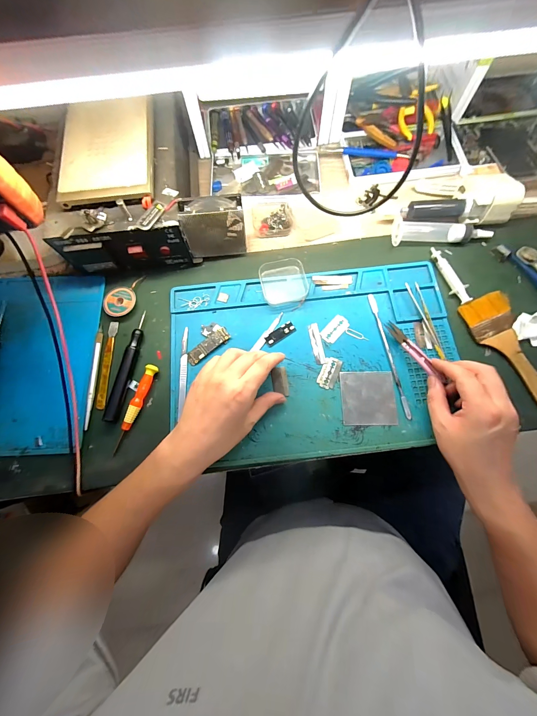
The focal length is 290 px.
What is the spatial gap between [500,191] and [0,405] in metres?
0.72

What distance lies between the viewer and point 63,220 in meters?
0.35

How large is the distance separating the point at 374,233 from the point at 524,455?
143.5 cm

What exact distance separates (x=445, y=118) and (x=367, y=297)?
34.4 cm

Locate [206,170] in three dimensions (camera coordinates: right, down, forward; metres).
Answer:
(-0.104, -0.316, 0.479)

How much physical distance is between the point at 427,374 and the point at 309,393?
0.15m

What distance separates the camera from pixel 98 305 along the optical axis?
0.42m

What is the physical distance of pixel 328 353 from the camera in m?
0.38

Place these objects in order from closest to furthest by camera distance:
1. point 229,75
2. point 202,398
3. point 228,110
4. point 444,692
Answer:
1. point 444,692
2. point 202,398
3. point 229,75
4. point 228,110

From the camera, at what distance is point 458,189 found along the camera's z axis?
43.2cm

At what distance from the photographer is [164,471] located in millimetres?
283

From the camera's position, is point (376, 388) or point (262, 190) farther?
point (262, 190)

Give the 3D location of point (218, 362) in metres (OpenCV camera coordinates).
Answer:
(-0.057, 0.006, 0.327)

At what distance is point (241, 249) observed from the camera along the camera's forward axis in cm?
41.9

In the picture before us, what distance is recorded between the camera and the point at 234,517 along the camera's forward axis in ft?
1.93

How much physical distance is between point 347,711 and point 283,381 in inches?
10.75

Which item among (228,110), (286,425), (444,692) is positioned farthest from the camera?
(228,110)

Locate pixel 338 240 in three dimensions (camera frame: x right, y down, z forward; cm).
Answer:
(10.7, -17.9, 43.7)

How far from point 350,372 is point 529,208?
14.32 inches

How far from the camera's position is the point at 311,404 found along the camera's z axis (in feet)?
1.19

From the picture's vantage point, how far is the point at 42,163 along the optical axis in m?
0.47

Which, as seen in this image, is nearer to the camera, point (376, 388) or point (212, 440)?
point (212, 440)
